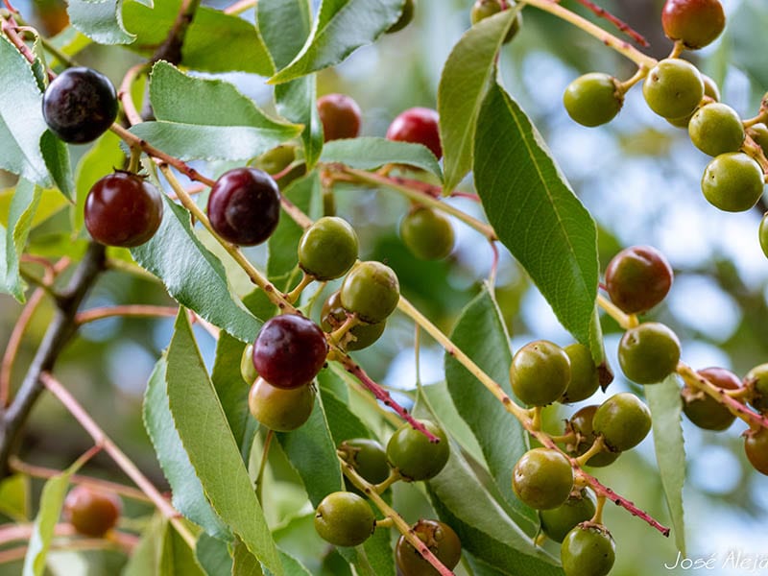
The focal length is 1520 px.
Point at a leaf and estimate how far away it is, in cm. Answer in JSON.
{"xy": [538, 215], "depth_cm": 20.9}
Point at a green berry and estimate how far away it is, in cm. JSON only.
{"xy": [649, 352], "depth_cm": 20.5}
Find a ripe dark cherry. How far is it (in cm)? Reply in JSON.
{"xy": [123, 210], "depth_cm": 18.0}
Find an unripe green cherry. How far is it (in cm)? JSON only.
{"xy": [540, 372], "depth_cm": 19.5}
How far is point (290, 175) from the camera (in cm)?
23.9
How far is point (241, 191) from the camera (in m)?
0.179
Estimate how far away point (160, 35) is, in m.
0.242
